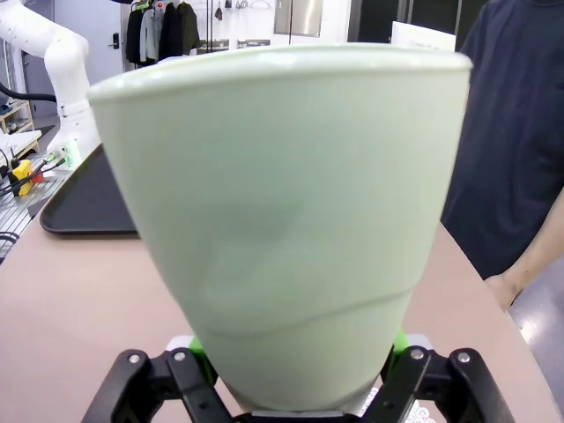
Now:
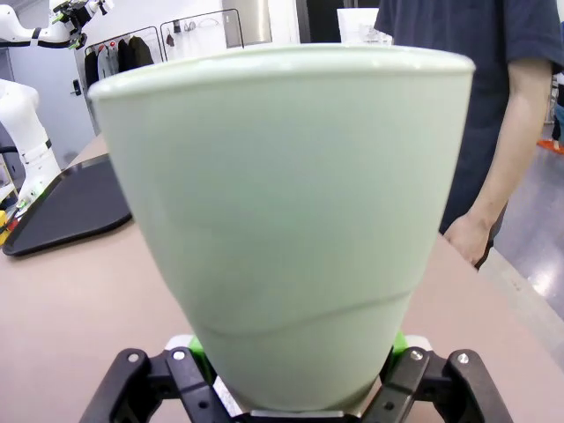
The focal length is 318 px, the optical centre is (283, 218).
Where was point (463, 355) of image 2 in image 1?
on the gripper
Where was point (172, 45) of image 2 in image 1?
[220, 19]
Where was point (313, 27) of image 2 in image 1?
[362, 32]
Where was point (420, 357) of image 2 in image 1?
on the gripper
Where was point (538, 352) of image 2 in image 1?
out of view
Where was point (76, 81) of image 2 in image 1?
[116, 34]
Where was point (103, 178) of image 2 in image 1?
hidden
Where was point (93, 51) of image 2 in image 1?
[140, 9]
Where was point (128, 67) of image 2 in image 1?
[171, 31]
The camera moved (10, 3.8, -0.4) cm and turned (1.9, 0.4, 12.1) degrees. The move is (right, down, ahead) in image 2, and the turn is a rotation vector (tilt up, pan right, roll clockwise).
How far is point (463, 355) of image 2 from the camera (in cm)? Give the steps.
In image 1: it moves with the camera, so can't triangulate
Depth by eye ≈ 8.6 cm
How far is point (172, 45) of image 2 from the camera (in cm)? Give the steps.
In image 1: (220, 19)
Lens distortion: too large to triangulate
Depth by eye ≈ 337.5 cm
